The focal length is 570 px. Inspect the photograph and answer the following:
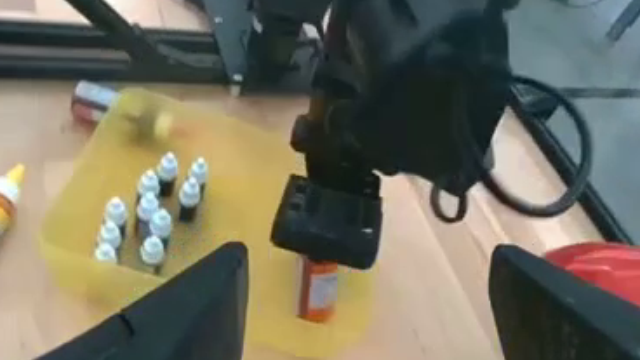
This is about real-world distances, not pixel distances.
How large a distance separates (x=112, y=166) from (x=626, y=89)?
301.4 cm

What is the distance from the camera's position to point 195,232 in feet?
1.686

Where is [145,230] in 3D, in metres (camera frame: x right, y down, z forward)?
(-0.147, 0.042, 0.475)

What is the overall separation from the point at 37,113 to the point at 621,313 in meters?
0.578

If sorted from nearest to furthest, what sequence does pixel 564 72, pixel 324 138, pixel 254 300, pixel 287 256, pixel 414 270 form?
pixel 324 138 → pixel 254 300 → pixel 287 256 → pixel 414 270 → pixel 564 72

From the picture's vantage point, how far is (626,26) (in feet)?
10.548

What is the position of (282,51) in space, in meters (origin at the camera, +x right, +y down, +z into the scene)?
(-0.043, -0.150, 0.656)

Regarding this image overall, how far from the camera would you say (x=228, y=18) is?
703 mm

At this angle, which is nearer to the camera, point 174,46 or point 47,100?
point 47,100

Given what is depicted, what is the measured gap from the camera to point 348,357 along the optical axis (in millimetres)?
480

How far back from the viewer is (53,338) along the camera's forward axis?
1.367 ft

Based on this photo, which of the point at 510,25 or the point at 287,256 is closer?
the point at 287,256

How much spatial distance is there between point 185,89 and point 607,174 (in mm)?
2172

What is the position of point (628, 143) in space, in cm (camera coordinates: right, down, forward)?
(140.8, -16.7, 255.0)

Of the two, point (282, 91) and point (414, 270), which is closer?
point (414, 270)

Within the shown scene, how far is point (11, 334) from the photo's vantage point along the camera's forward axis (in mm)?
409

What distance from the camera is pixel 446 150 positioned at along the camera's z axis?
24.5cm

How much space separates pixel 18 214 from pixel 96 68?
19.0cm

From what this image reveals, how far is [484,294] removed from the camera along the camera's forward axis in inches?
22.59

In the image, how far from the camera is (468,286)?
57.4 centimetres

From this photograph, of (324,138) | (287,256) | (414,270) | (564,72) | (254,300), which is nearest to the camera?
(324,138)

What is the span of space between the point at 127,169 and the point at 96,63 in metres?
0.145

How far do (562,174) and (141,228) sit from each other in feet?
1.794
